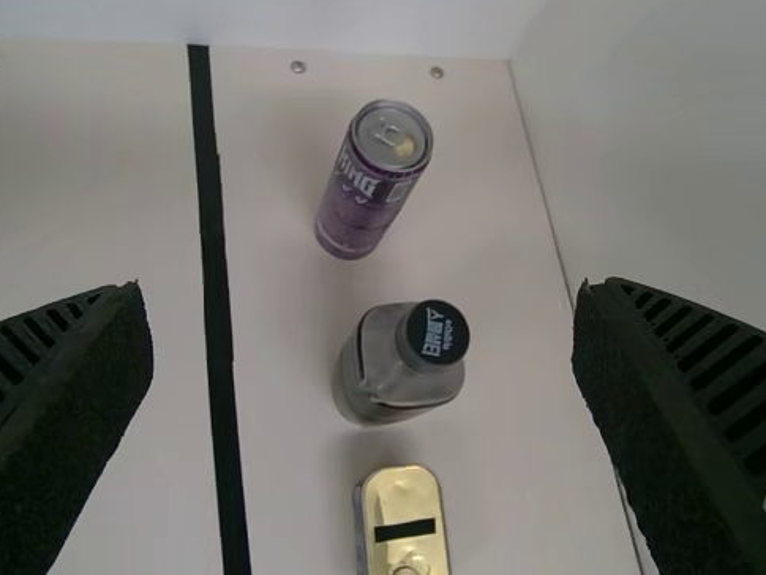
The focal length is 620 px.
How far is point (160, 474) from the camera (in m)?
0.426
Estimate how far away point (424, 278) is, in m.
0.540
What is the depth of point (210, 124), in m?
0.537
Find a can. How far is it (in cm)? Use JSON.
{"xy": [383, 160], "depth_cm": 39.6}
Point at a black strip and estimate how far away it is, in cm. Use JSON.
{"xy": [207, 157], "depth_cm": 52.4}
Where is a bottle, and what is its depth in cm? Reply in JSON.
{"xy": [400, 368], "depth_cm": 36.0}
